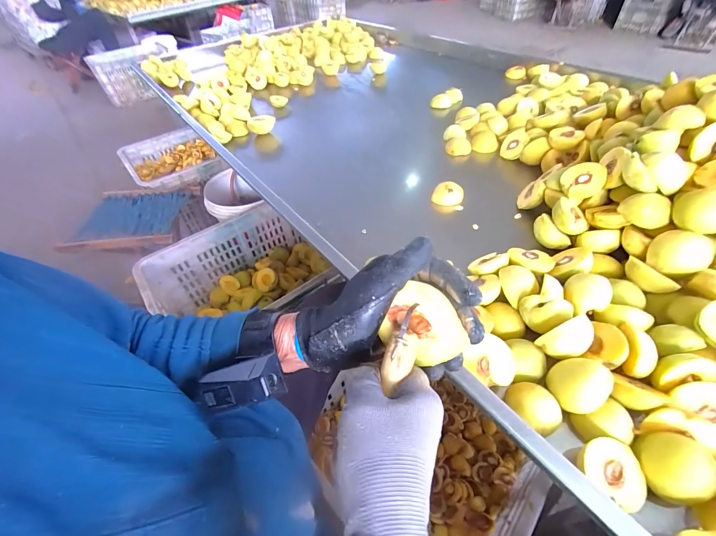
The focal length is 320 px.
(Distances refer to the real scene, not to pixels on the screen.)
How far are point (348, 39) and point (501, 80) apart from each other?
726 millimetres

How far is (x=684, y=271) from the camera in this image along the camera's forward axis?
0.449m

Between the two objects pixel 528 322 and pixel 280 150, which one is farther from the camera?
pixel 280 150

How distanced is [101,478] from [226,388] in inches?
3.27

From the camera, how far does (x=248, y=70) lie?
124.8 centimetres

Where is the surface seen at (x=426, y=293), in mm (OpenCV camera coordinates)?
(54, 20, 258)

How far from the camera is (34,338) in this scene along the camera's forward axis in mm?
189

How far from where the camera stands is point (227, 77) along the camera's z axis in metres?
1.222

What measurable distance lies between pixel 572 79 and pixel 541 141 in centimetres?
51.4

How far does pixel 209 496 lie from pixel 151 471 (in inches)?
1.85

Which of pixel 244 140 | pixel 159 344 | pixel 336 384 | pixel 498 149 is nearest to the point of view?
pixel 159 344

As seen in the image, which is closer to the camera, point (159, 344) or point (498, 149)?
point (159, 344)

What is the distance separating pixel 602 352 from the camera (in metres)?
0.400

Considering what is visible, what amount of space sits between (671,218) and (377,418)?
539 millimetres

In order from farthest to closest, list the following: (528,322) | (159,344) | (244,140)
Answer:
(244,140) → (528,322) → (159,344)

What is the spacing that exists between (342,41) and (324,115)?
702 millimetres

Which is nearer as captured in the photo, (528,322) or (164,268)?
(528,322)

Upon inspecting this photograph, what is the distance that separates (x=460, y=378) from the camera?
37.7cm

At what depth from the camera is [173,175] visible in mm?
1115

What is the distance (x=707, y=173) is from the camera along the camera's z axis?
0.471 metres

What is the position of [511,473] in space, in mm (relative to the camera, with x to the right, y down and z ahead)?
(255, 341, 539)

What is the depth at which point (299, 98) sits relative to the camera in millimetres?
1213

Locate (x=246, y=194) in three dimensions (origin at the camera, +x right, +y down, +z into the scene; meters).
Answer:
(-0.391, -0.258, 1.136)
